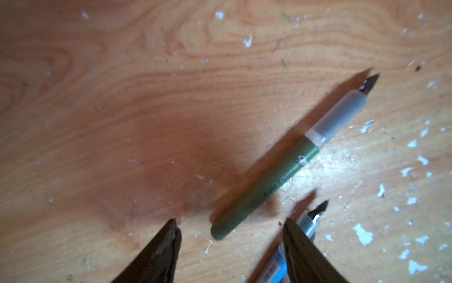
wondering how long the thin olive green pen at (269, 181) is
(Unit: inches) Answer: approximately 5.1 inches
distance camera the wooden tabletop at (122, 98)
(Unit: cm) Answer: approximately 8.5 centimeters
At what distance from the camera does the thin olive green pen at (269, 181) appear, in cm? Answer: approximately 9.1 centimeters
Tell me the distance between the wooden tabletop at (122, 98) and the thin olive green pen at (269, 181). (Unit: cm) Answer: approximately 9.1 centimeters
